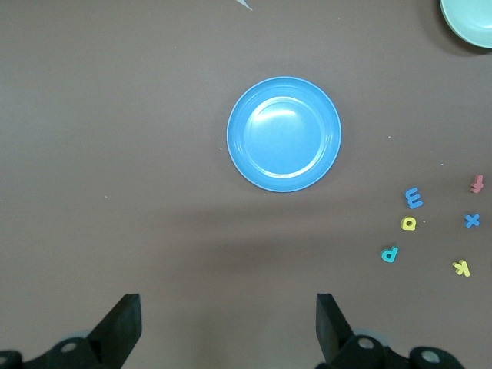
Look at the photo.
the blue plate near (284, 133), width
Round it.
I'd estimate 0.20 metres.

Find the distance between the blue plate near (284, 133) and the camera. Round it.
Around 0.53 metres.

